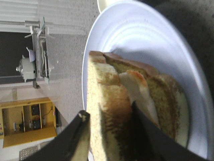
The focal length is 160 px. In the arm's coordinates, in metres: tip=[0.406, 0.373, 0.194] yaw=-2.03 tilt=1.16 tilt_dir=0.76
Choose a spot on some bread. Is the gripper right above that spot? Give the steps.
Bread: pixel (100, 101)
Where the gripper would land: (110, 121)
Gap right in the picture ≈ 0.007 m, after correcting for the viewing angle (in raw pixels, the point is left of the landing spot)
Gap up in the picture ≈ 0.016 m
Picture right, in the arm's axes = (cos(yaw), sin(yaw)) = (cos(-2.03), sin(-2.03)) = (-0.443, -0.896)
Picture up, in the arm's axes = (-sin(yaw), cos(yaw)) = (0.896, -0.443)
Move = gap right * picture right + gap up * picture up = 0.007 * (-0.443, -0.896) + 0.016 * (0.896, -0.443) = (0.011, -0.013) m
New position = tip + move = (0.406, 0.373) + (0.011, -0.013) = (0.417, 0.360) m
Distance to move = sqrt(0.011^2 + (-0.013)^2) = 0.017 m
Lined up (within 0.02 m)? 0.017 < 0.02, so yes
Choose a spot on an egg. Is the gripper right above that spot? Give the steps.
Egg: pixel (135, 84)
Where the gripper would land: (110, 121)
Gap right in the picture ≈ -0.007 m, after correcting for the viewing angle (in raw pixels, the point is right of the landing spot)
Gap up in the picture ≈ 0.024 m
Picture right, in the arm's axes = (cos(yaw), sin(yaw)) = (cos(-2.03), sin(-2.03)) = (-0.443, -0.896)
Picture up, in the arm's axes = (-sin(yaw), cos(yaw)) = (0.896, -0.443)
Move = gap right * picture right + gap up * picture up = -0.007 * (-0.443, -0.896) + 0.024 * (0.896, -0.443) = (0.025, -0.004) m
New position = tip + move = (0.406, 0.373) + (0.025, -0.004) = (0.431, 0.369) m
Distance to move = sqrt(0.025^2 + (-0.004)^2) = 0.025 m
Lined up (within 0.02 m)? 0.025 >= 0.02, so no
